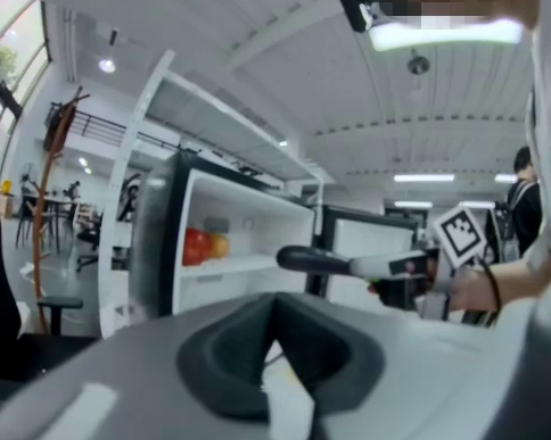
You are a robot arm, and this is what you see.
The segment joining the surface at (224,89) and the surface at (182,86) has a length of 1.30 m.
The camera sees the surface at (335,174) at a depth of 4.06 m.
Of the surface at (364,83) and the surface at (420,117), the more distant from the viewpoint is the surface at (420,117).
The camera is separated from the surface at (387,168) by 3.52 m.
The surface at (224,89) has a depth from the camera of 1.66 m.
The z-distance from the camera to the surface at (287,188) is 2.42 m.
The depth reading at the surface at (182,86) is 0.68 m.
